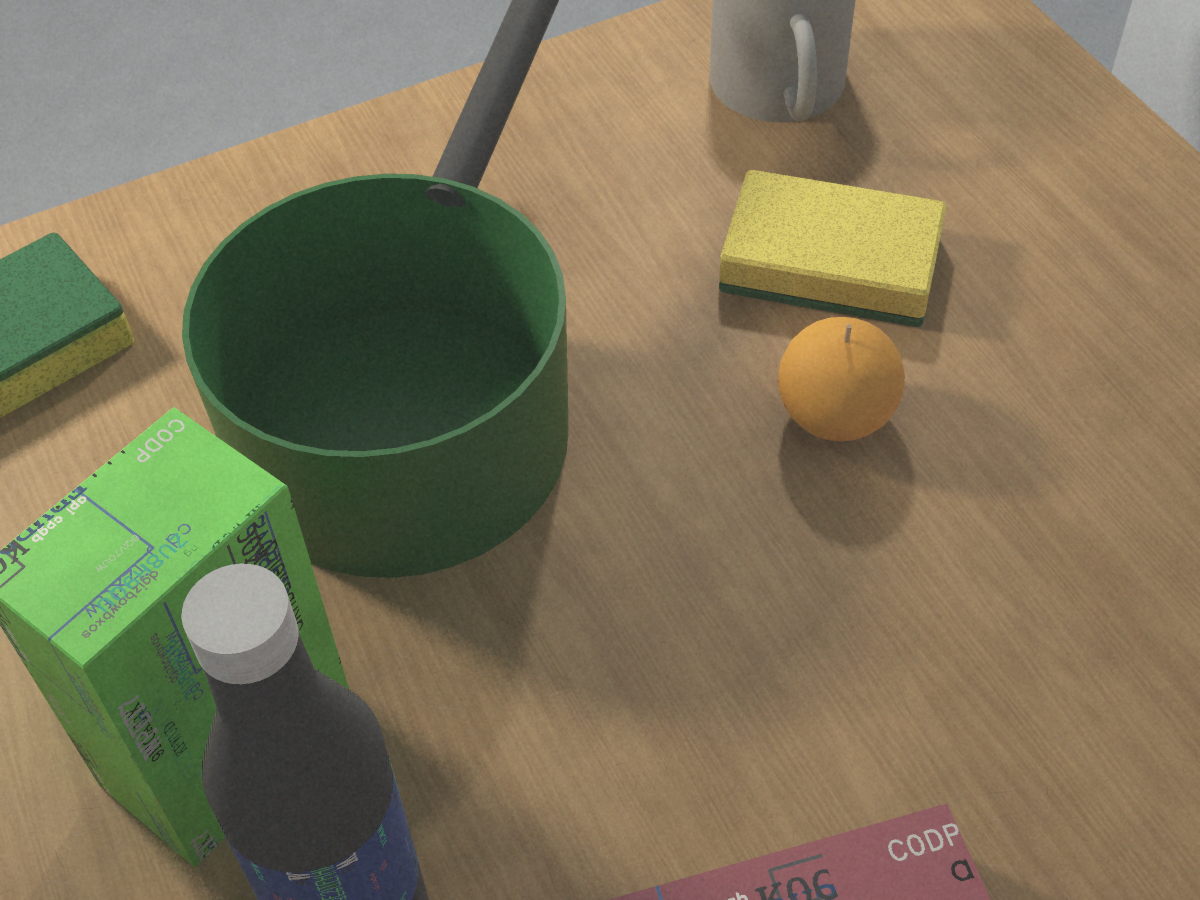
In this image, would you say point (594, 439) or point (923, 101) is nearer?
point (594, 439)

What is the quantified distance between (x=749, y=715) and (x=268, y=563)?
22.5cm

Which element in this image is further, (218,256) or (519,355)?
(519,355)

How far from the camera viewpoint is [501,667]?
2.294 ft

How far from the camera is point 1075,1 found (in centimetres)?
228.3

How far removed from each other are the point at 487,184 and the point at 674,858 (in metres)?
0.409

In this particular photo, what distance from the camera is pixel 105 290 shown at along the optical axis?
0.805 m

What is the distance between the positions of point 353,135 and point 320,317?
15.6cm

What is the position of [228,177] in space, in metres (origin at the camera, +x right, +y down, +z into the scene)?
(-0.210, -0.154, 0.896)

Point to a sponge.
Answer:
(832, 247)

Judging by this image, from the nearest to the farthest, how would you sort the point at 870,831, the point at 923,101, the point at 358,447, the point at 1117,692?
the point at 870,831 → the point at 1117,692 → the point at 358,447 → the point at 923,101

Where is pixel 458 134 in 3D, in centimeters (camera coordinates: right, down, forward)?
(-6.8, -15.2, 76.6)

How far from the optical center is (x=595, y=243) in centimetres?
85.8

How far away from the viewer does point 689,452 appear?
0.770 meters

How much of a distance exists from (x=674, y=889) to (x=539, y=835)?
7.1 centimetres

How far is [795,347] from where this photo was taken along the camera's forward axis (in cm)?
74.8

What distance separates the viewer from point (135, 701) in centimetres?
55.0

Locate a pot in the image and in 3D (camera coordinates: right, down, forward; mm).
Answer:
(396, 348), at (-104, -52, 810)

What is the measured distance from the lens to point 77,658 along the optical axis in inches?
20.42
